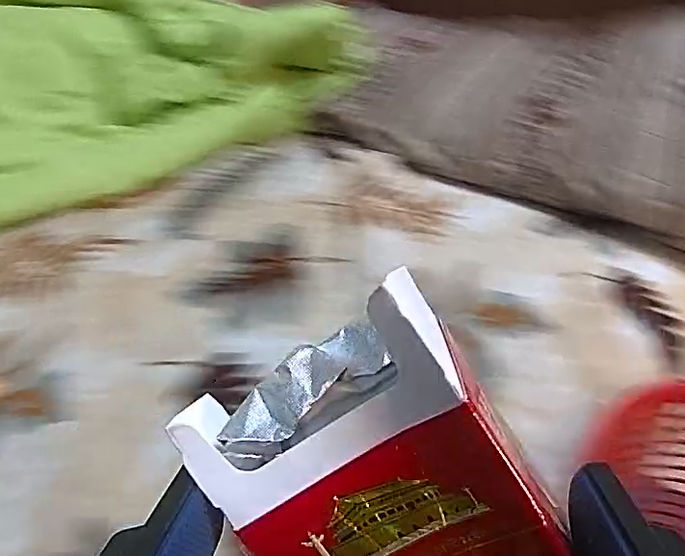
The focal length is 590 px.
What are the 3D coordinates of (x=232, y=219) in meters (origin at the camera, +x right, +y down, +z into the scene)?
(-0.112, -0.060, 0.596)

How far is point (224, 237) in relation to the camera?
0.565m

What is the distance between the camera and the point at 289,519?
0.345 feet

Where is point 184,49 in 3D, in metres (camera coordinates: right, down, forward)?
(-0.215, -0.307, 0.736)

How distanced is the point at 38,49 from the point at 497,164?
609 millimetres

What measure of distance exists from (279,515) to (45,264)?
0.496 meters

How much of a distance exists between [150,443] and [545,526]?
28.8cm

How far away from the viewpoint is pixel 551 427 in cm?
36.3

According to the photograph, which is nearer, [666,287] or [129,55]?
[666,287]

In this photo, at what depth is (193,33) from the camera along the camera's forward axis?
2.411 ft

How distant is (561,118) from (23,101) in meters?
0.657

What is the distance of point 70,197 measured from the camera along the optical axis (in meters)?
0.612

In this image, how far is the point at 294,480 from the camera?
105 mm

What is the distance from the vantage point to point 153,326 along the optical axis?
0.438 m

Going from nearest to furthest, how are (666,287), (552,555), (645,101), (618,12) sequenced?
(552,555) < (666,287) < (645,101) < (618,12)

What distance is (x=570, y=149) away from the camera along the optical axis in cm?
59.7

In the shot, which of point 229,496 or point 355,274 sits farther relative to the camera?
point 355,274

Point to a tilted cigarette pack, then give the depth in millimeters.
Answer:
(402, 542), 102 millimeters
